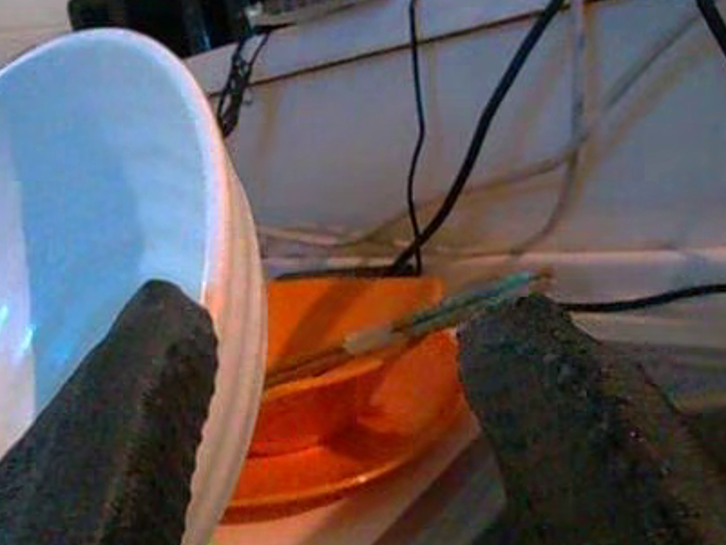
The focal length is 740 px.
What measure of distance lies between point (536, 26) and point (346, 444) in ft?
0.80

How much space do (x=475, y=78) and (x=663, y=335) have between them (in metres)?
0.19

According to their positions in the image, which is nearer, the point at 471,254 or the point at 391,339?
the point at 391,339

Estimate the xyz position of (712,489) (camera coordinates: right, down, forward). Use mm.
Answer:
(30, 19, 66)

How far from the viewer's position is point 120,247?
0.671 feet

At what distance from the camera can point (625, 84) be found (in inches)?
16.50

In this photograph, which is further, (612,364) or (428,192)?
(428,192)

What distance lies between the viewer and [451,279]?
51.9 cm

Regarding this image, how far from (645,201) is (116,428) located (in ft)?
1.39

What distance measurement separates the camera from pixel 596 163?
1.471 ft

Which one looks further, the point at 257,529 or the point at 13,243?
the point at 257,529

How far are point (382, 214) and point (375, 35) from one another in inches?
5.13

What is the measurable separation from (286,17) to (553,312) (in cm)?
44.8

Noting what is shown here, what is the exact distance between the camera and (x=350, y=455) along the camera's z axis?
359 mm

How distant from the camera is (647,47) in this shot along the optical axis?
0.41m

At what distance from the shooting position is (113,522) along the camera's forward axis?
60 millimetres

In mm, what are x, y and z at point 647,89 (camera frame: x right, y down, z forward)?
(158, -102, 415)

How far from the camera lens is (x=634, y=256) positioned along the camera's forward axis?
0.46 m

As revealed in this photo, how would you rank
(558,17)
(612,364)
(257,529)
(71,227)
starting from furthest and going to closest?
(558,17), (257,529), (71,227), (612,364)

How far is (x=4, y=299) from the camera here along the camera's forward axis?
0.21 meters

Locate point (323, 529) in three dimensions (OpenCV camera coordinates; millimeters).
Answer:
(-18, 114, 320)

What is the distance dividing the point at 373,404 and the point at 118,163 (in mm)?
230

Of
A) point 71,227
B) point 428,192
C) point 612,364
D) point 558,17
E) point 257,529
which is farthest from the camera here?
point 428,192
